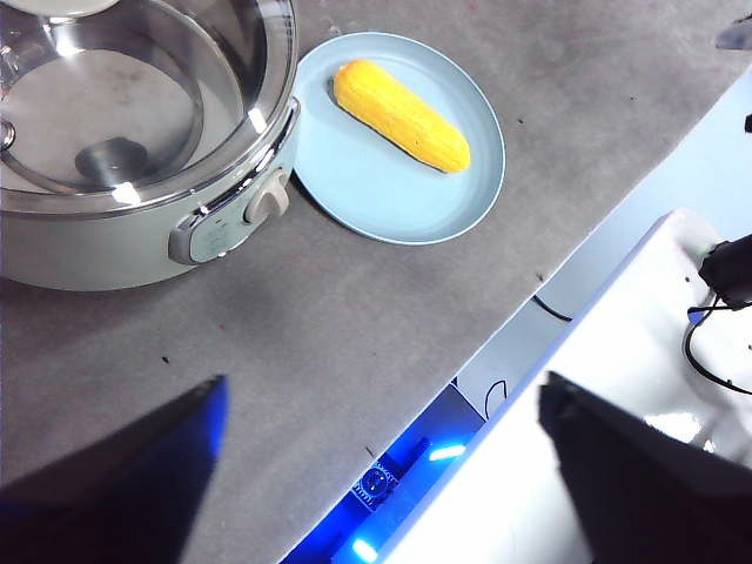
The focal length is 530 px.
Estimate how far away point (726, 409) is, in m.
0.495
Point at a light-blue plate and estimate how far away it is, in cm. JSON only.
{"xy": [376, 194], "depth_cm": 45.0}
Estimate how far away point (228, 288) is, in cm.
39.6
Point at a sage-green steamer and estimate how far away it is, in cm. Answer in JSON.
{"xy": [106, 247], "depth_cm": 28.5}
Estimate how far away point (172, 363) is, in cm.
37.0
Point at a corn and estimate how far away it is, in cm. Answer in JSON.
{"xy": [401, 114], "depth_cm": 45.0}
